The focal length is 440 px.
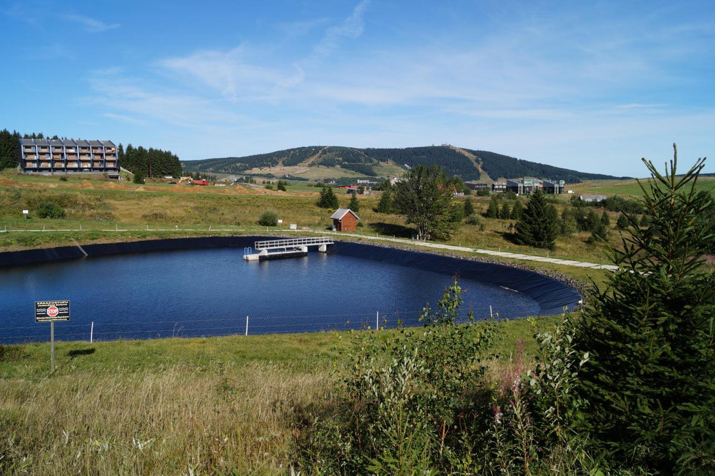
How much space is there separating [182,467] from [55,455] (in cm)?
130

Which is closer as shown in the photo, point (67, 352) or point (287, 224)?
point (67, 352)

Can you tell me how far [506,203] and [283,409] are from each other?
63.2m

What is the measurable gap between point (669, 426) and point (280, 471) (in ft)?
12.3

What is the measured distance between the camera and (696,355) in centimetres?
444

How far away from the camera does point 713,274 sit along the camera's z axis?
15.1 ft

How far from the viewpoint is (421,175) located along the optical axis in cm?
4938

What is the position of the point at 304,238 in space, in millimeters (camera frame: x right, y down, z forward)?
(-5810, 20, 48344)

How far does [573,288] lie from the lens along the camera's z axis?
25.5 meters

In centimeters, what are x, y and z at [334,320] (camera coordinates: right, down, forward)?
(-118, 422, 2247)

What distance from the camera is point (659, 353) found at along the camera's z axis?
436cm

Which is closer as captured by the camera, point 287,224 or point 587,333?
point 587,333

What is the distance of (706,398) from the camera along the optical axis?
4.33 meters

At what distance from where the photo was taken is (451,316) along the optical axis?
5.47 meters

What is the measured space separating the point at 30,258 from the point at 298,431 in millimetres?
43497

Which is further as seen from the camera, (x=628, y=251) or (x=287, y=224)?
(x=287, y=224)

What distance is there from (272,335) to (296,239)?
31369 millimetres

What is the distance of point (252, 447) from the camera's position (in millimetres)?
5012

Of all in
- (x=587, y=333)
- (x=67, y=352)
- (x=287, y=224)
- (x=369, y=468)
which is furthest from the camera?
(x=287, y=224)

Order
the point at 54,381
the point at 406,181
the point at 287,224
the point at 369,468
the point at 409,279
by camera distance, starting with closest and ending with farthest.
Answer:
the point at 369,468
the point at 54,381
the point at 409,279
the point at 406,181
the point at 287,224

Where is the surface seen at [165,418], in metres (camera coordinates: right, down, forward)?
(-2.48, 2.34, 5.68)

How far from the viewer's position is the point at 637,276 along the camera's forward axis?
492 centimetres

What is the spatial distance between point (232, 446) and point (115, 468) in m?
1.11
